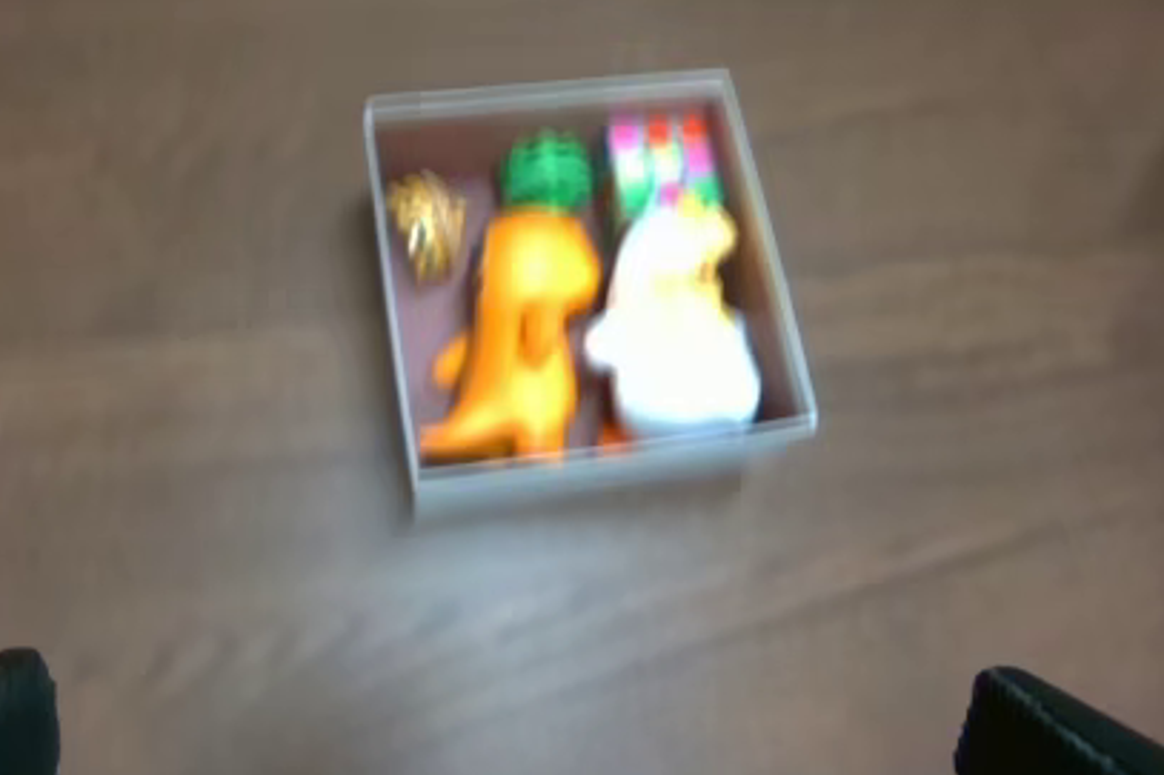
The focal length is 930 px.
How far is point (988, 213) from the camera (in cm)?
58.4
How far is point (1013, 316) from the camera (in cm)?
56.4
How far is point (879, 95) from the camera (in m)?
0.601
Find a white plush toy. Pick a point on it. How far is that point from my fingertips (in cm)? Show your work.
Where the fingertips would meet: pixel (504, 698), depth ≈ 9.5 cm
White plush toy: pixel (667, 338), depth ≈ 45.3 cm
Forward = object depth - fingertip depth = 45.3 - 9.5 = 35.8 cm
Right of the fingertips ≈ 7.6 cm
Down from the fingertips ≈ -4.9 cm
Straight-line distance = √(forward² + right² + down²) = √(35.8² + 7.6² + (-4.9)²) = 36.9 cm
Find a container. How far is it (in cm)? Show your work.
Position in the image: (444, 132)
Edges: (388, 307), (777, 259)
Size in the image = √((777 - 388)² + (307 - 259)²) = 392 px
Actual size ≈ 21.1 cm
Depth = focal length · actual size / size in the image = 930 · 21.1 / 392 = 50.1 cm
